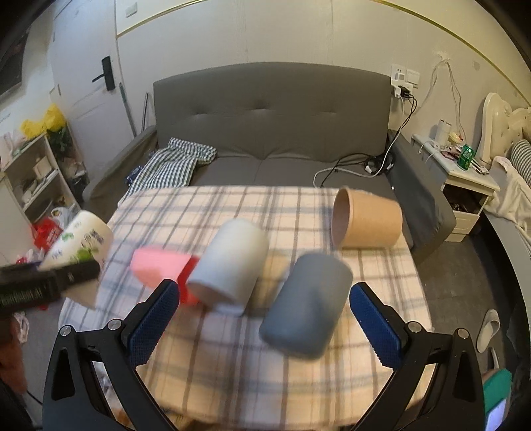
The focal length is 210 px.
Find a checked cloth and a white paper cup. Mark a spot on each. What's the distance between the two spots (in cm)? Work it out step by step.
Checked cloth: pixel (211, 368), depth ~ 17.8 cm
White paper cup: pixel (225, 274), depth ~ 19.5 cm
Offset across the image ~ 11.2 cm
Depth offset = 19.5 - 17.8 = 1.7 cm
Distance = sqrt(offset across the image**2 + depth offset**2) = sqrt(11.2**2 + 1.7**2) = 11.3 cm
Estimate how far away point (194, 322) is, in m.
0.218
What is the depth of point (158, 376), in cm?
16.3
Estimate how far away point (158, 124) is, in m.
0.886
